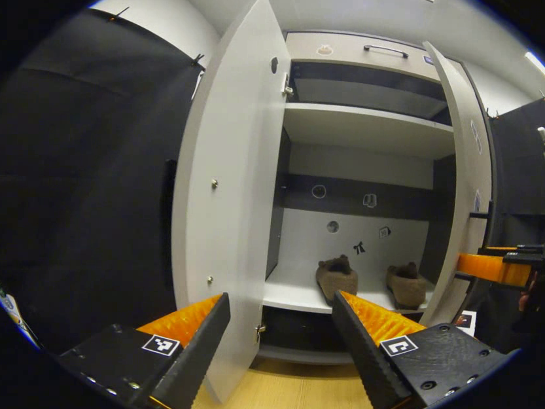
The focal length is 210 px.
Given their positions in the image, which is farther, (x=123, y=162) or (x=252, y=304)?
(x=123, y=162)

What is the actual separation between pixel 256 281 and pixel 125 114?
81.7cm

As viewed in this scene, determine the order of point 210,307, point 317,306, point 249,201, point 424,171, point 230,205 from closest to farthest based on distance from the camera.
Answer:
point 210,307 < point 230,205 < point 249,201 < point 317,306 < point 424,171

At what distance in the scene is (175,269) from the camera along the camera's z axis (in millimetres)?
143

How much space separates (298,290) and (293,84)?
2.063ft

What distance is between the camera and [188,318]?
4.11 inches

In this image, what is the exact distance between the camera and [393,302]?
1.239ft

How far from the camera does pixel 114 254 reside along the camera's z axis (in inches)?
23.43

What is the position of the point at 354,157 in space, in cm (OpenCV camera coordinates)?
(26.0, -17.1, 61.1)

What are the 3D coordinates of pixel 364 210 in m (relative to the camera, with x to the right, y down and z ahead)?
(0.283, 0.021, 0.602)

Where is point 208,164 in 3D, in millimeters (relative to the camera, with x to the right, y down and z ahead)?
(-53, -37, 162)

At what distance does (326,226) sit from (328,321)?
0.35 metres

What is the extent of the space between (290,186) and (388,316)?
1.889 ft

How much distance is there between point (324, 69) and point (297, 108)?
19.1 centimetres

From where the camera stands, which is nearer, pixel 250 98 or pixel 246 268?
pixel 250 98

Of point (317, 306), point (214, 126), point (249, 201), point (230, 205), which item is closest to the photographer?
point (214, 126)

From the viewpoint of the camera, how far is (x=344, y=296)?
0.13 metres

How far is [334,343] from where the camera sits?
1.391ft

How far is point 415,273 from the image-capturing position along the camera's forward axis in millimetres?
412

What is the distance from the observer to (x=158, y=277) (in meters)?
0.78

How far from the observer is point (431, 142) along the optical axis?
396 mm

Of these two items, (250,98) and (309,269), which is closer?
(250,98)

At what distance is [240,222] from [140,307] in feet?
2.68
